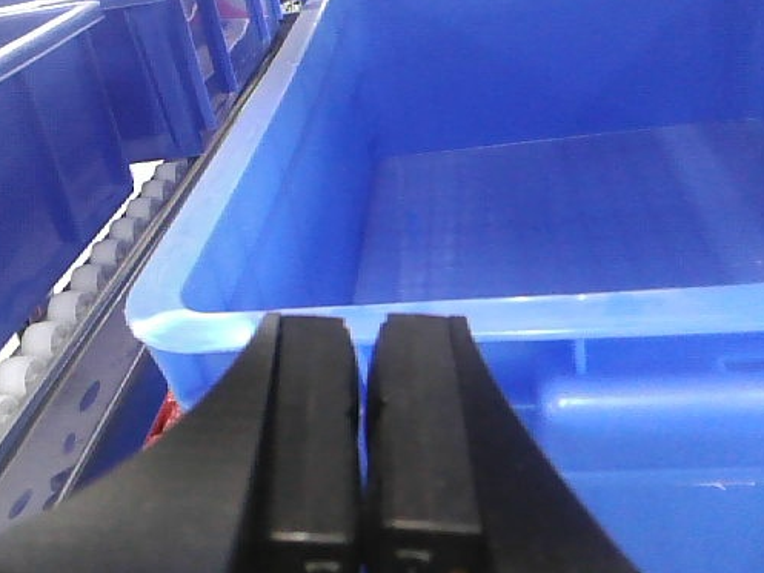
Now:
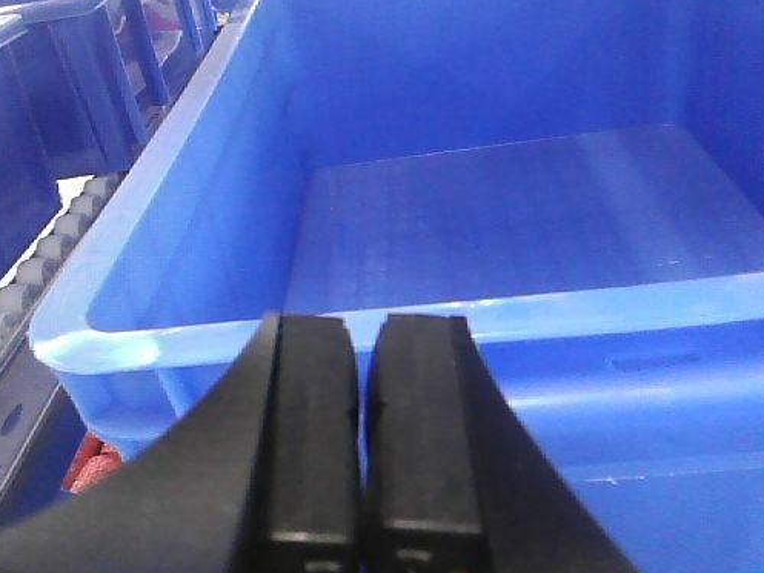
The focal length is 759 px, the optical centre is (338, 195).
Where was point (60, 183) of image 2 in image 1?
[133, 167]
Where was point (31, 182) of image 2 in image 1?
[105, 165]
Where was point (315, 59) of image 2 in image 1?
[387, 47]
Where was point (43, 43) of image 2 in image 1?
[118, 30]
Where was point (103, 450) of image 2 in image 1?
hidden
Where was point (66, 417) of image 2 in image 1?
[142, 395]
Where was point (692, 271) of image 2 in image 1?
out of view
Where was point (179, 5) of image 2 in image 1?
out of view
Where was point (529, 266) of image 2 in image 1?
[606, 262]
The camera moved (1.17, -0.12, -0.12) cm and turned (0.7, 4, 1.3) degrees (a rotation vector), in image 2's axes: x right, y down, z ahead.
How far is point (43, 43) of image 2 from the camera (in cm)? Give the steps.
In image 1: (118, 30)
Lens distortion: small
With the camera's turn undone = (118, 30) rotated by (-0.7, -4, -1.3) degrees = (56, 42)
Parallax in x = 56 - 43 = 13 px
Pixels from centre = 56 - 338 = -282 px
Depth = (focal length * move right - pixels from centre * move ahead) / parallax = (759 * 1.17 - (-282) * (-0.12)) / 13 = (888.03 - 33.84) / 13 = 854.19 / 13 = 65.7 cm
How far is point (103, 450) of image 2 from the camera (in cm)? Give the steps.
In image 1: hidden, so can't triangulate
Estimated depth: about 42.0 cm
